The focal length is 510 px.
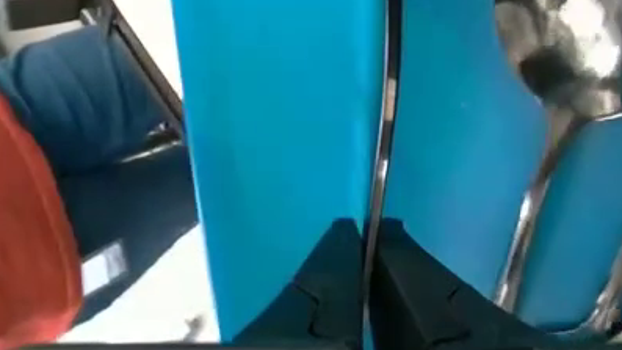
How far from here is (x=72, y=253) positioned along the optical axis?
0.68m

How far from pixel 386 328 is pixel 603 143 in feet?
0.27

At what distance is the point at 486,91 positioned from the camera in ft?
0.47

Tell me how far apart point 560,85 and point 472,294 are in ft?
0.26

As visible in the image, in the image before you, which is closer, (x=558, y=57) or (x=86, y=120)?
(x=558, y=57)

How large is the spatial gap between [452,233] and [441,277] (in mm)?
96

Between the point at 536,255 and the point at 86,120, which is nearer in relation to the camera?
the point at 536,255

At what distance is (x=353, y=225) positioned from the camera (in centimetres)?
10.1

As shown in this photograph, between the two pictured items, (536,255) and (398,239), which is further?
(536,255)

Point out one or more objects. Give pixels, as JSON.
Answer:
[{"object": "dark spoon", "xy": [384, 90]}]

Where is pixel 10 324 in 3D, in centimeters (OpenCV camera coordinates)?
(-36.2, 17.9, 61.6)

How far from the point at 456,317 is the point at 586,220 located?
9.1 cm

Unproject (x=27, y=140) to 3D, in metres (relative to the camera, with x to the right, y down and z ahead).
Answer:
(-0.364, -0.044, 0.649)

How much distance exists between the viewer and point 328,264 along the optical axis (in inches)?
3.20

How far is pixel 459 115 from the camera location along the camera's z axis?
0.15 m

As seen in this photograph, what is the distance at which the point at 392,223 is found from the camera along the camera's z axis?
4.02 inches

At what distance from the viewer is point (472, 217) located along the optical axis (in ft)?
0.53

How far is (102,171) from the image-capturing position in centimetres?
75.3
